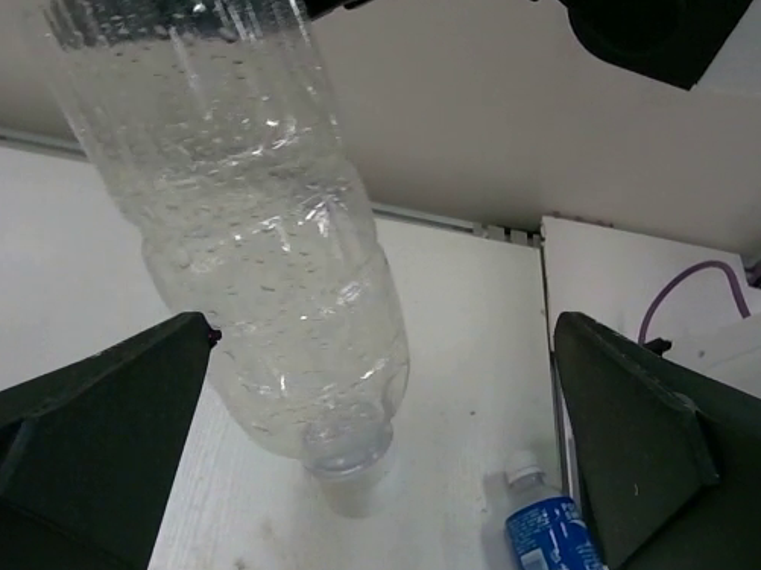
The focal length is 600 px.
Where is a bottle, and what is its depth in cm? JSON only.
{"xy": [558, 564], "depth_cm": 45.1}
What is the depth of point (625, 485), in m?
0.104
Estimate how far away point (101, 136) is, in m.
0.131
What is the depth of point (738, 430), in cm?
7.4
